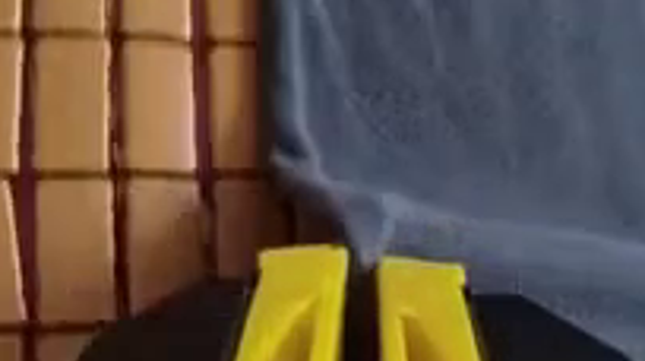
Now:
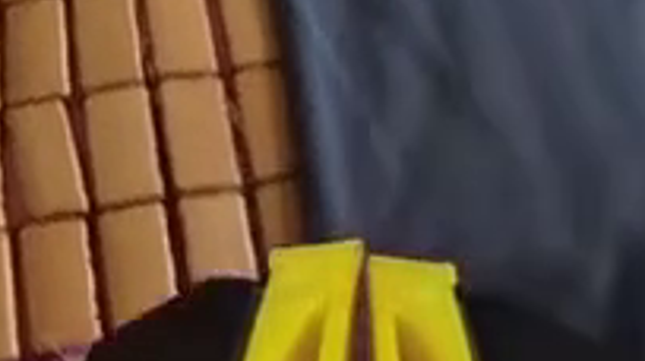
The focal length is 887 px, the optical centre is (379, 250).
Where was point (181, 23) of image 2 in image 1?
[156, 97]
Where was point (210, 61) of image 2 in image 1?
[183, 153]
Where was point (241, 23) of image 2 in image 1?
[224, 108]
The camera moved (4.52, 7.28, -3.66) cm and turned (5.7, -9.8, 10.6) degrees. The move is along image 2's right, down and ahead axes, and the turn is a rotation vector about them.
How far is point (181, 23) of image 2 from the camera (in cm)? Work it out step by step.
Match in image 1: (156, 97)
Lens distortion: small
Corrected for the turn = (156, 97) rotated by (-5.7, 9.8, -10.6) degrees = (298, 218)
Disparity in y = 218 − 23 = 195 px
Pixels from centre = 218 − 250 = -32 px
Depth = (focal length × move down − pixels from centre × move ahead) / disparity = (887 × 7.28 − (-32) × (-3.66)) / 195 = (6457.36 − 117.12) / 195 = 6340.24 / 195 = 32.5 cm
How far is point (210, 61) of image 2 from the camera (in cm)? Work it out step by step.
Match in image 1: (183, 153)
Lens distortion: small
Corrected for the turn = (183, 153) rotated by (-5.7, 9.8, -10.6) degrees = (332, 265)
Disparity in y = 265 − 61 = 204 px
Pixels from centre = 265 − 250 = 15 px
Depth = (focal length × move down − pixels from centre × move ahead) / disparity = (887 × 7.28 − 15 × (-3.66)) / 204 = (6457.36 − (-54.9)) / 204 = 6512.26 / 204 = 31.9 cm
